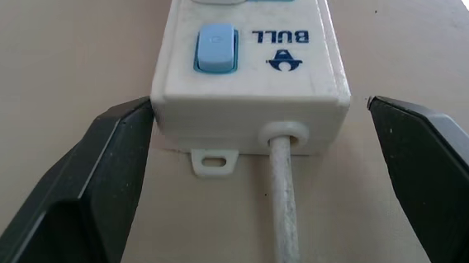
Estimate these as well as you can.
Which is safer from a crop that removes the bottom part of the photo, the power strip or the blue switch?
The blue switch.
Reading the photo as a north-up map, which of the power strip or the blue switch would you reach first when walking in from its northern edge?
The blue switch.
